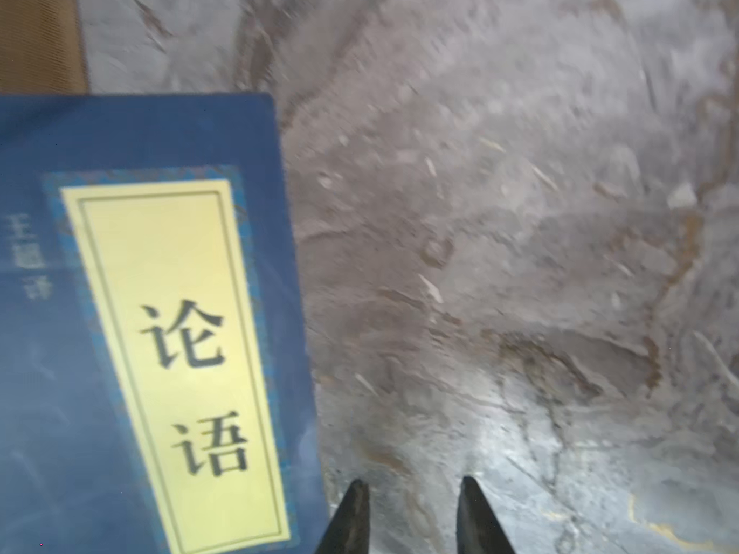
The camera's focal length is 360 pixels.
Input: Hey, is the yellow title label off to the right of your fingertips? Yes or no?
Output: No
Input: Tell me: does a rightward step of the gripper take it toward the navy book? Yes or no?
Output: No
Input: quick one: in the image, would the yellow title label go down or up to get to the navy book?
Output: Down
